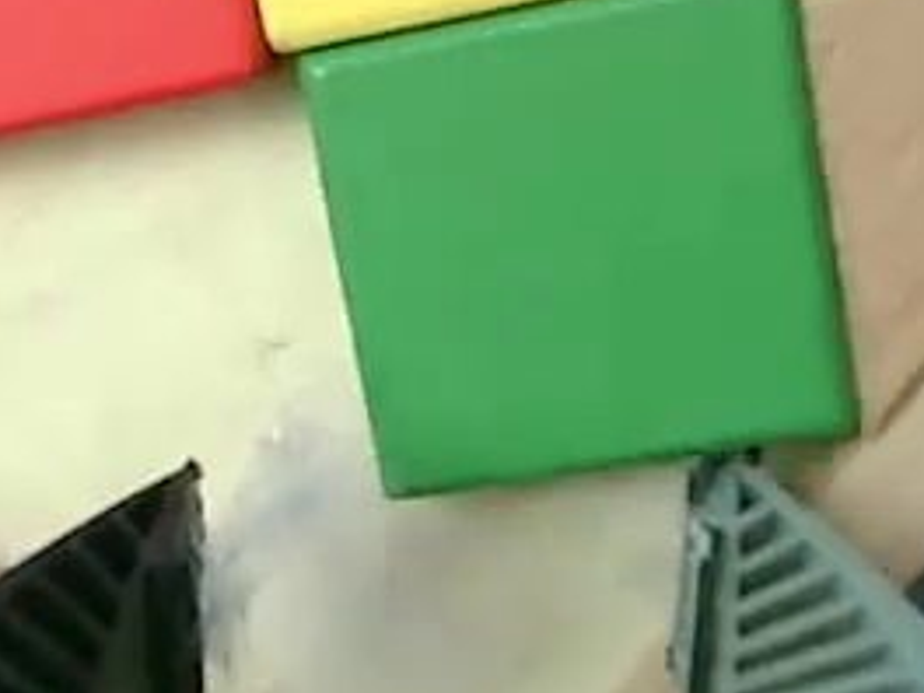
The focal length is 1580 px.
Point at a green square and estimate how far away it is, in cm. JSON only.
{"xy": [579, 225], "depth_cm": 13.6}
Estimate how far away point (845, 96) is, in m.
0.132
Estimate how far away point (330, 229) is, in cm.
13.9
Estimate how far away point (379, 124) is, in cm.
13.6
